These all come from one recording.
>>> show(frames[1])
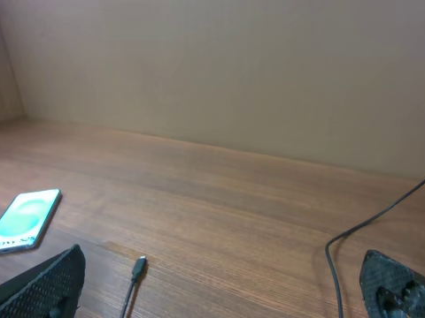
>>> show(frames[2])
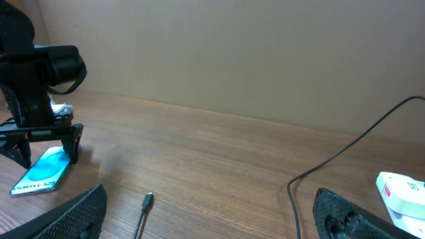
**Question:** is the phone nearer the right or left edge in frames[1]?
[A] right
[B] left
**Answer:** B

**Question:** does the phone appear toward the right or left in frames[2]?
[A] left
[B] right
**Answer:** A

